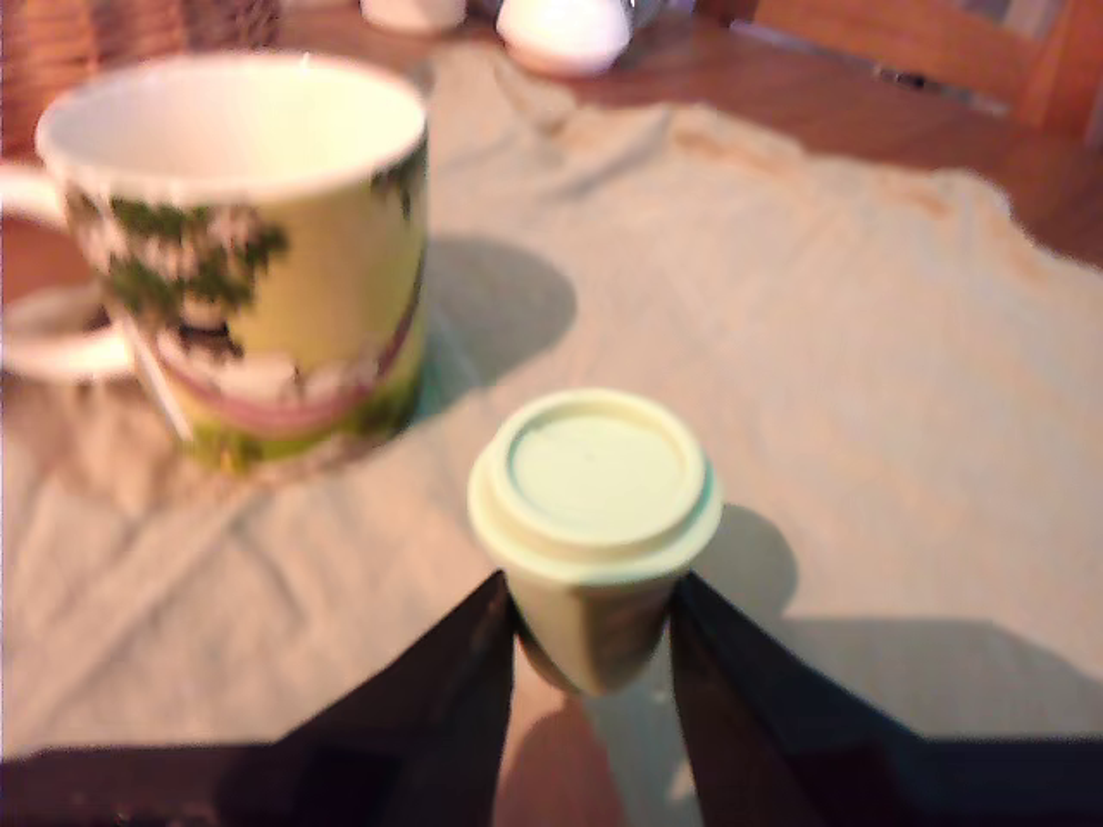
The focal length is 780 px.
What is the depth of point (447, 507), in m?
0.194
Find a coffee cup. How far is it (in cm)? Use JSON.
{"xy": [249, 261], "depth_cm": 15.4}
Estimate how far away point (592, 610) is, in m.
0.100
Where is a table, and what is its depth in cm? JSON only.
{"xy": [860, 345], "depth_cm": 26.5}
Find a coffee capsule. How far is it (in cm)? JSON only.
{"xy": [595, 519], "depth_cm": 9.8}
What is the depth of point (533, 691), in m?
0.158
